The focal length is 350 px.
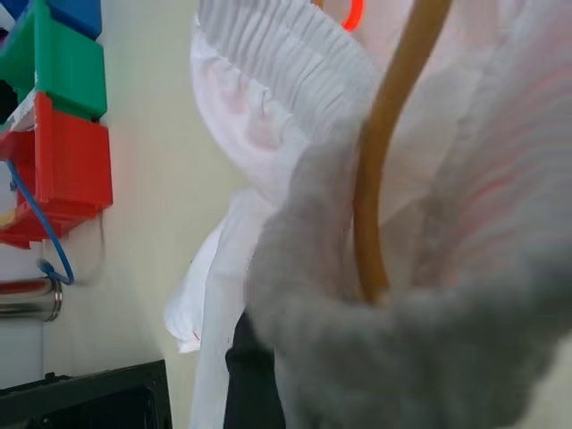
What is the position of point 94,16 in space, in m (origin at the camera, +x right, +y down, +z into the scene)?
(-0.252, -0.266, 0.464)

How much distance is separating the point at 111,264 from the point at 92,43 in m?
0.290

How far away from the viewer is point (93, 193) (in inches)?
15.28

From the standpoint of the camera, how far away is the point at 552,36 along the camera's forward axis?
0.135 m

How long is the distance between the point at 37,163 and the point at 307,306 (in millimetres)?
369

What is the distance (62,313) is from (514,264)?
49.6 cm

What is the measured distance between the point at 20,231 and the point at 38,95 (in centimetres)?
15.6

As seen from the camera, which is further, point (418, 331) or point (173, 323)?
point (173, 323)

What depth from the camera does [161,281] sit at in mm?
322

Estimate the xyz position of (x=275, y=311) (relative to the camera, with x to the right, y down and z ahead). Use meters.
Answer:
(-0.002, 0.025, 0.093)

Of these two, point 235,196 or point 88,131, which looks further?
point 88,131

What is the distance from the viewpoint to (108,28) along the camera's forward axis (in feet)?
1.497

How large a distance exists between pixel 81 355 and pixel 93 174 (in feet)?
0.674

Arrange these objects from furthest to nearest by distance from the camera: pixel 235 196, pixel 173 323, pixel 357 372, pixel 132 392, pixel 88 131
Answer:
1. pixel 88 131
2. pixel 132 392
3. pixel 173 323
4. pixel 235 196
5. pixel 357 372

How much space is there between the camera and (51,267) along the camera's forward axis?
1.526ft

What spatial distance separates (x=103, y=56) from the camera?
45.6 centimetres

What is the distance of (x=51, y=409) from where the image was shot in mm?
241

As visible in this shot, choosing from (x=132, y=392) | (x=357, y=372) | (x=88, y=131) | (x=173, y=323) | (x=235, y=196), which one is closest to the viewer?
(x=357, y=372)

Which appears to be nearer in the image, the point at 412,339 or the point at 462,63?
the point at 412,339

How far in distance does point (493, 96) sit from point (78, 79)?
0.448 meters

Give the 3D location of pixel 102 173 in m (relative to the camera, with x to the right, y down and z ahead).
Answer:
(-0.208, -0.049, 0.402)

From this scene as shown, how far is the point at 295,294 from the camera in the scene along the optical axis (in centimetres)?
9.7

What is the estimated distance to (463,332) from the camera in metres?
0.101
